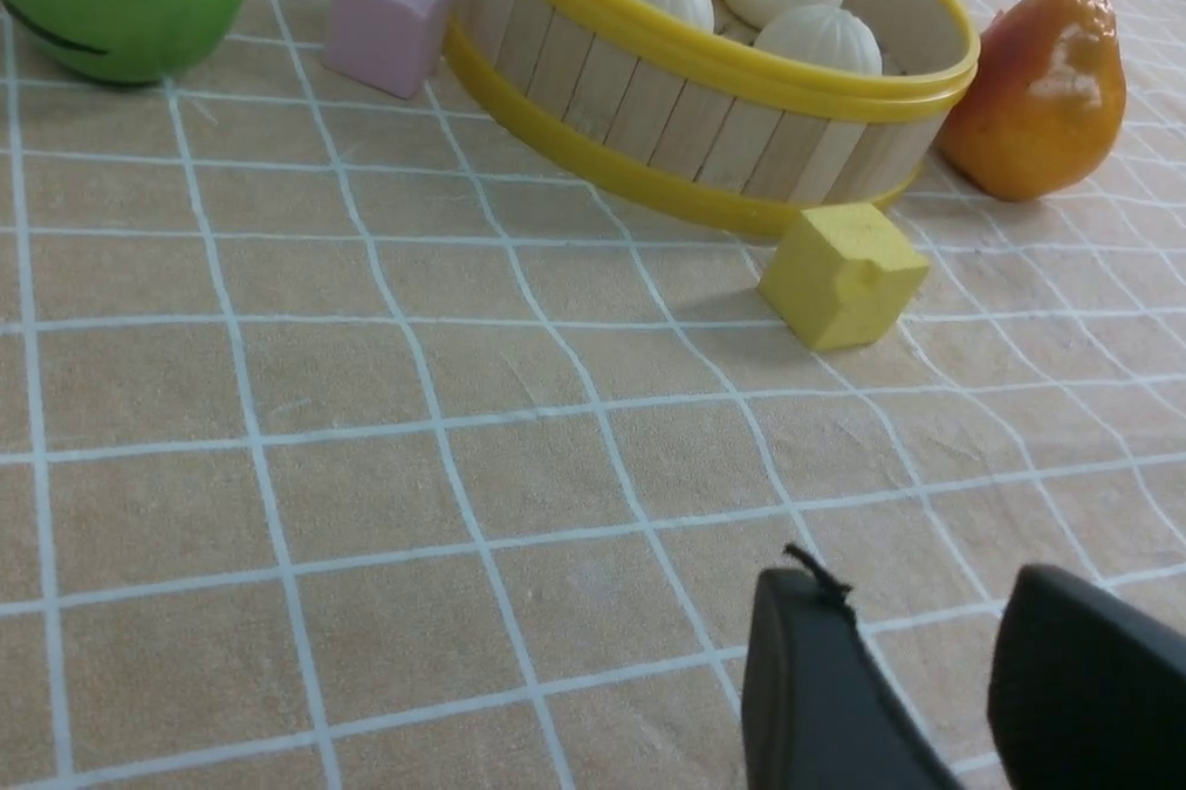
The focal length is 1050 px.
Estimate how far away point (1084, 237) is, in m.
0.468
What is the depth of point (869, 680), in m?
0.093
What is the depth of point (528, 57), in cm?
37.9
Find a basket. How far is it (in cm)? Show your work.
Pixel: (737, 136)
Opposite edges: (467, 91), (964, 91)
Size in the image = 964 - 467 = 497 px
True size ≈ 18.3 cm
Distance from the camera = focal length * true size / size in the image = 1050 * 18.3 / 497 = 38.7 cm
